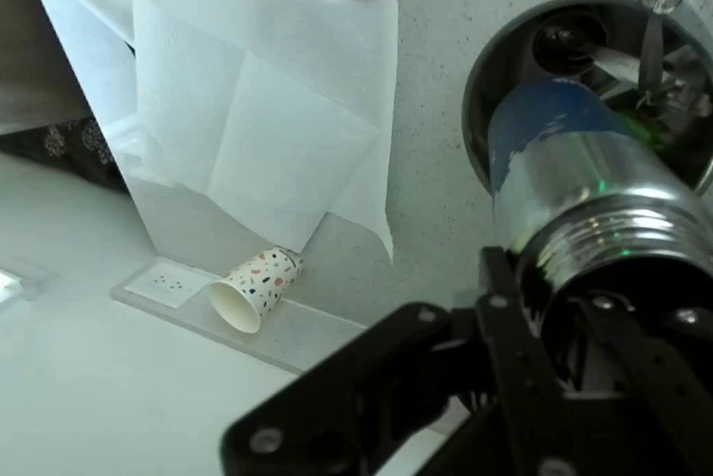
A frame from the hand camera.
To decrease the gap between the uncapped silver bottle at (x=596, y=169) and the speckled paper cup at (x=259, y=284) by moving only the uncapped silver bottle at (x=596, y=169), do I sweep it left or right in the image?
left

Which side of the speckled paper cup at (x=259, y=284), left or right, should a spoon go if it must sit between the speckled paper cup at (x=259, y=284) and the uncapped silver bottle at (x=596, y=169) in the picture?
right

